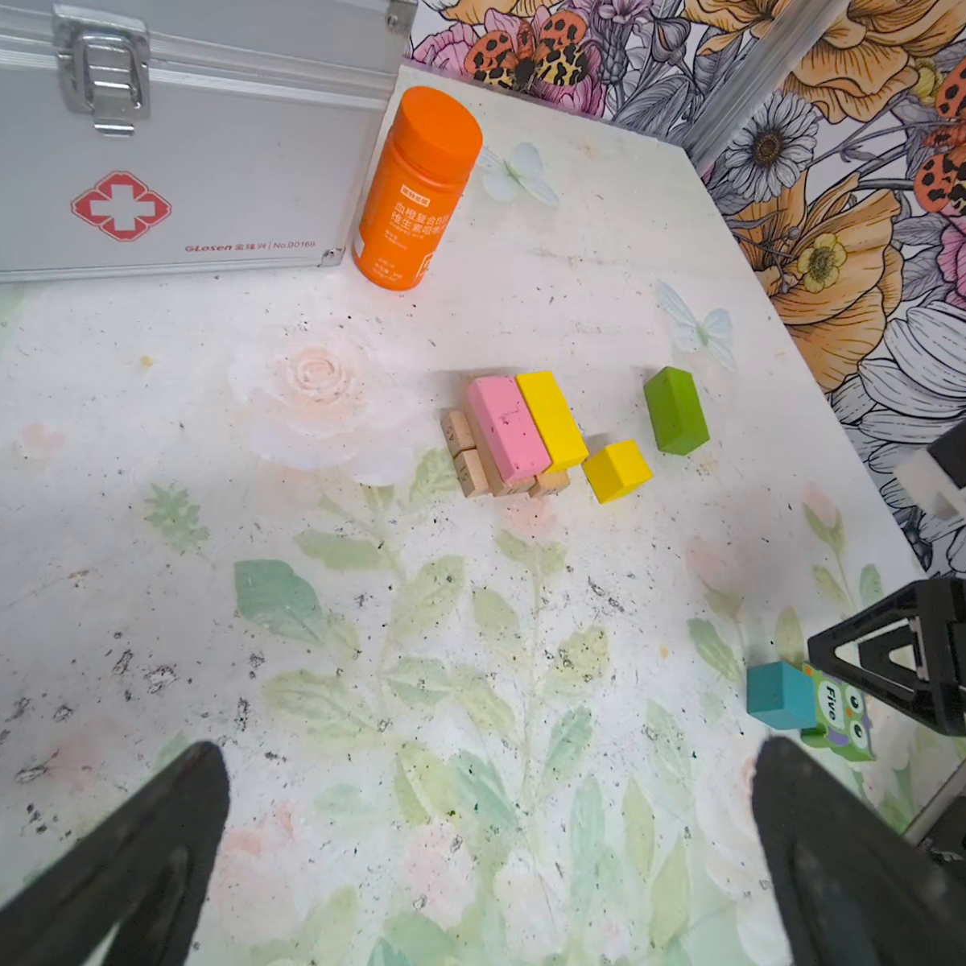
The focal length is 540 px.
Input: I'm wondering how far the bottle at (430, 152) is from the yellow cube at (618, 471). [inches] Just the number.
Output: 8.5
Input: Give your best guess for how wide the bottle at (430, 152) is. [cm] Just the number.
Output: 5.0
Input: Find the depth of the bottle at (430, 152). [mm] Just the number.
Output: 302
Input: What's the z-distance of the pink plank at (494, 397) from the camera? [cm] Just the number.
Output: 32.7
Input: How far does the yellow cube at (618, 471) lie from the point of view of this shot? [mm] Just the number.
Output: 372
